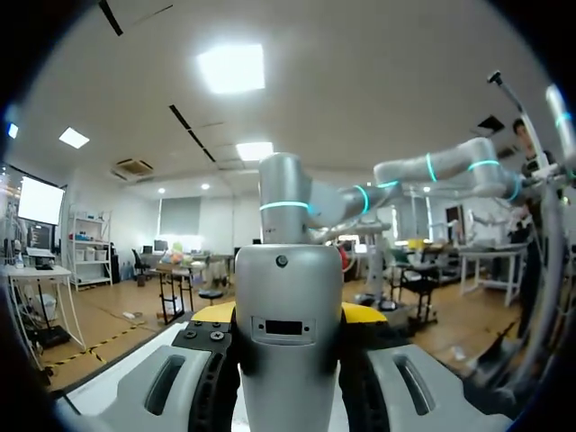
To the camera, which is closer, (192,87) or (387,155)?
(192,87)

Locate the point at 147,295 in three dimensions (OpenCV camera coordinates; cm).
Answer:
(-282.9, 142.7, 271.6)

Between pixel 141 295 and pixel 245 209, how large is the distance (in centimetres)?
344.4

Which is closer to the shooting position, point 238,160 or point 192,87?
point 192,87

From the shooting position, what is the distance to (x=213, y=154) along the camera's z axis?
3104mm

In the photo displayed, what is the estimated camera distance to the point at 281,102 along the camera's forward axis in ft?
6.448

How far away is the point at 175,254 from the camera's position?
1820 mm

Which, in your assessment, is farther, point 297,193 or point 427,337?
point 427,337

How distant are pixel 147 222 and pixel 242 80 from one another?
5219 millimetres

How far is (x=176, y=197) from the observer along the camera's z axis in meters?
4.927

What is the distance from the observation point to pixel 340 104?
200.7 cm

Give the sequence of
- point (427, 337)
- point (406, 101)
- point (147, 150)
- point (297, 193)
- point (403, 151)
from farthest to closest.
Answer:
point (403, 151), point (147, 150), point (406, 101), point (427, 337), point (297, 193)

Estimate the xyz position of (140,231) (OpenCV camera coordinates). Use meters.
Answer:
(-4.455, 0.273, 4.309)

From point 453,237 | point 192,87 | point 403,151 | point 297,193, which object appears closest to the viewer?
point 297,193

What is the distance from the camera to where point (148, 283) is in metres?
3.598

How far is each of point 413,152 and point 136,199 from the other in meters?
7.014

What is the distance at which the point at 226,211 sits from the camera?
197.88 inches

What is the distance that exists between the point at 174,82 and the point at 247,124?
1238mm

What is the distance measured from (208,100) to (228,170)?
2136 mm

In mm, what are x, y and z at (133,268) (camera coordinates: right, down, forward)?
(-4428, 1290, 3837)

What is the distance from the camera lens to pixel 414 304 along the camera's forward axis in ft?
6.979

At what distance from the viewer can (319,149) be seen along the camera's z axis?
3212mm

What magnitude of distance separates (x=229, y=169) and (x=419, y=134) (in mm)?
3731
